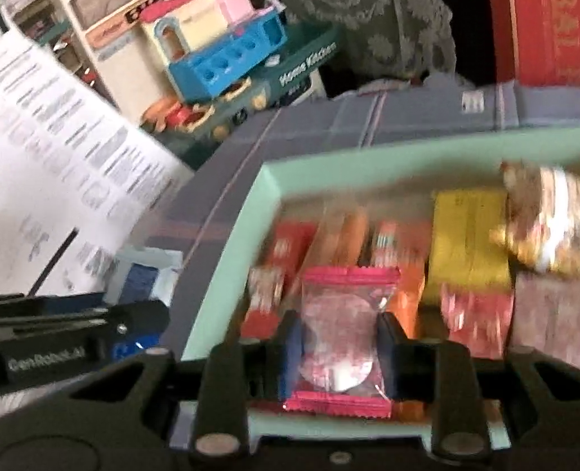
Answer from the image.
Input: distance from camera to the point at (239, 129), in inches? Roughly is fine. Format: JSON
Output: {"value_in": 24}
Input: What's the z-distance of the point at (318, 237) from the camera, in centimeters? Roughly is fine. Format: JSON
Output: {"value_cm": 34}
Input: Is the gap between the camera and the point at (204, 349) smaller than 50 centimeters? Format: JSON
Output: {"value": true}
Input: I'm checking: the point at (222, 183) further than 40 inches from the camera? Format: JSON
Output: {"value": false}
